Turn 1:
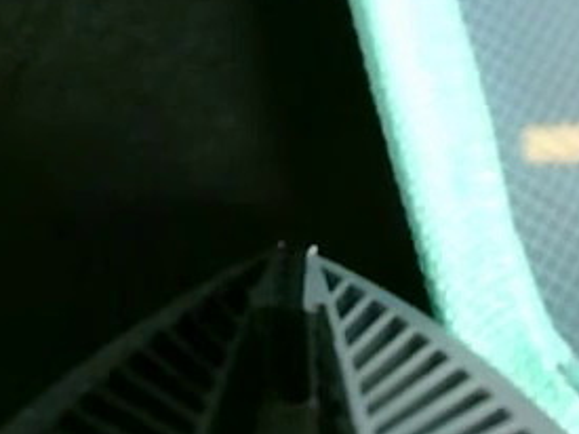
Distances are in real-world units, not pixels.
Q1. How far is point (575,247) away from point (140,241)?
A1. About 6.1 cm

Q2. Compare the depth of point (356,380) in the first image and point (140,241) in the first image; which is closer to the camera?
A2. Point (356,380) in the first image

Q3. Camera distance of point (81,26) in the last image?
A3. About 13.6 cm

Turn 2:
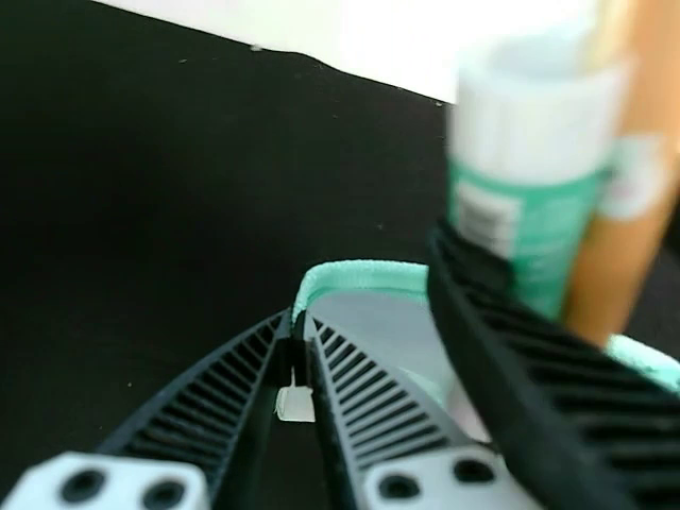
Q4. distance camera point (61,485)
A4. About 6.8 cm

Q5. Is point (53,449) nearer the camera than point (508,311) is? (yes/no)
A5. No

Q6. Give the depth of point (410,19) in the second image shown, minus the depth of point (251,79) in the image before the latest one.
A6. 21.4 cm

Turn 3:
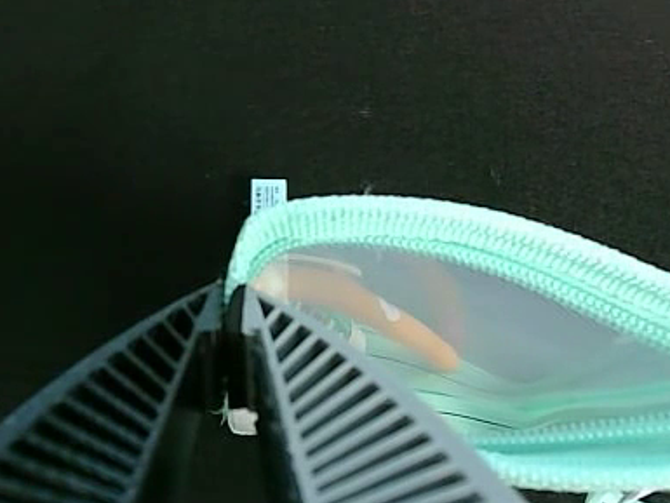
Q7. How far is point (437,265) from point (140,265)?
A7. About 14.5 cm

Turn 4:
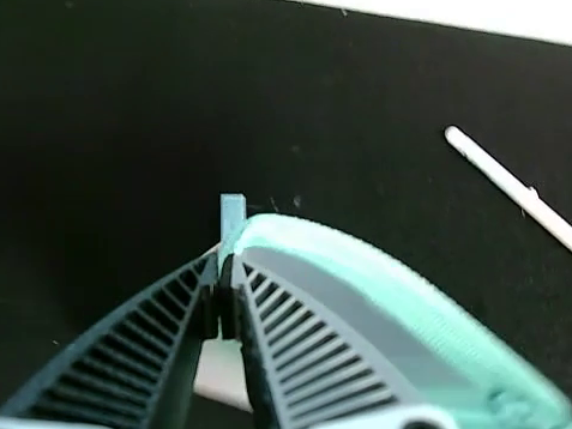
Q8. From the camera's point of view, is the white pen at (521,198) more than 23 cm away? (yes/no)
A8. Yes

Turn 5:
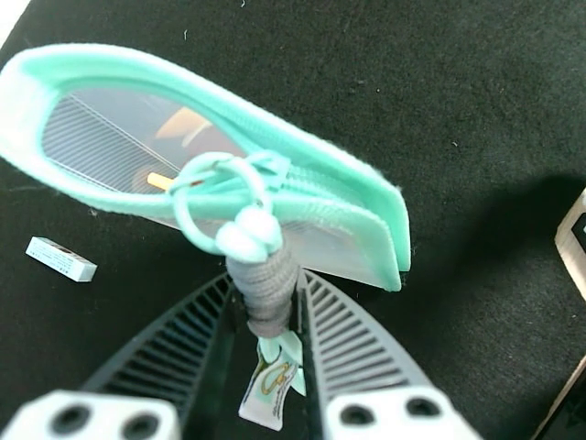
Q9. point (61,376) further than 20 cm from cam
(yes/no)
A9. Yes

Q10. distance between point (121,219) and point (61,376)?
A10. About 13.6 cm

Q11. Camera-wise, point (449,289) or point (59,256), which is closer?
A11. Point (449,289)

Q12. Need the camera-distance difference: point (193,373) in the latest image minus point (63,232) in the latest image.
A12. About -26.2 cm

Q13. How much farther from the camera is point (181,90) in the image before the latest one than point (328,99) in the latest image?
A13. 6.4 cm

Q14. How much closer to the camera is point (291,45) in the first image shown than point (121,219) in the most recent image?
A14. 20.6 cm

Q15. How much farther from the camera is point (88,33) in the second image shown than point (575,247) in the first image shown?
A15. 18.6 cm

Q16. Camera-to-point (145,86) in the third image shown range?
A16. About 30.4 cm

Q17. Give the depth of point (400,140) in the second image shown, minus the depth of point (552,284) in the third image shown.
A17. 15.7 cm

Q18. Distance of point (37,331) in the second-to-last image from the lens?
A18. About 30.3 cm

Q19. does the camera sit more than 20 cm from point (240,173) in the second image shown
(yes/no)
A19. Yes

